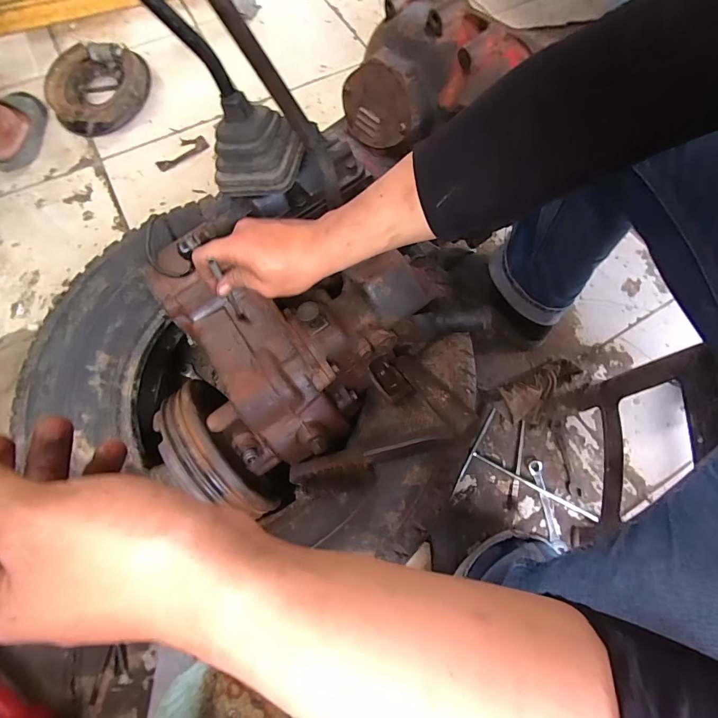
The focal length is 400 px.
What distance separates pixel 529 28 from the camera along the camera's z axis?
1.181 meters

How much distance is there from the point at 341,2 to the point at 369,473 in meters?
1.495

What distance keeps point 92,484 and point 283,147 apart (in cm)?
44.7

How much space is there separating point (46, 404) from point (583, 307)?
0.965 metres

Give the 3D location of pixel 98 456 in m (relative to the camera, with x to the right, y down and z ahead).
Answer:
(-0.139, 0.052, 0.211)

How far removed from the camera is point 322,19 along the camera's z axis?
1.236m

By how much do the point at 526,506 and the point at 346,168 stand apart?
0.620m

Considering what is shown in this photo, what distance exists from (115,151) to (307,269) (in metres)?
0.939

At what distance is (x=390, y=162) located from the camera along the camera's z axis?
1.802 feet

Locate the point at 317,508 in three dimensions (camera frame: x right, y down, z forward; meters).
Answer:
(-0.058, 0.209, 0.553)

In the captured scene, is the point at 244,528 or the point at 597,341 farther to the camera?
the point at 597,341

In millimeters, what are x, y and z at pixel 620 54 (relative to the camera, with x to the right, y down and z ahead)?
(158, -184, 239)

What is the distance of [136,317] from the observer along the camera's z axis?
63.6cm

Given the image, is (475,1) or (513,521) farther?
(475,1)

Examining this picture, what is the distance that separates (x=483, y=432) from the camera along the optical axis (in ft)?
2.371

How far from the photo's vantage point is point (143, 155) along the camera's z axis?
3.285ft

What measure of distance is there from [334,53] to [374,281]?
1.039 metres

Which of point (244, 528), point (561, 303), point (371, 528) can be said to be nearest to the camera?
point (244, 528)

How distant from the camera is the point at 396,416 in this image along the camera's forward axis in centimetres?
59.0

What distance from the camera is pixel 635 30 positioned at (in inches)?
9.23

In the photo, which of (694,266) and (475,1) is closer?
(694,266)

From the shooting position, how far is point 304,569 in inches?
6.52

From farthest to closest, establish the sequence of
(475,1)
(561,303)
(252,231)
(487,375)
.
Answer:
(475,1) > (487,375) > (561,303) > (252,231)
